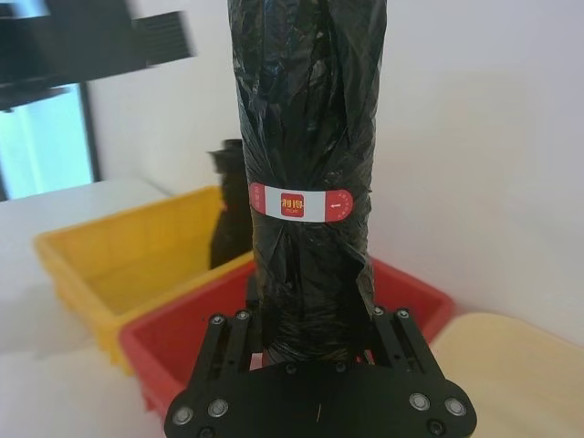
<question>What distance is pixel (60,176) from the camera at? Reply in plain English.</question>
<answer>The camera sees pixel (60,176) at a depth of 1.107 meters.</answer>
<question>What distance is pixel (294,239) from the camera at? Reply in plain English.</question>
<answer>The camera sees pixel (294,239) at a depth of 0.117 meters.</answer>
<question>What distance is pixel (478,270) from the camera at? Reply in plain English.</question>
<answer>The camera sees pixel (478,270) at a depth of 0.312 meters.</answer>
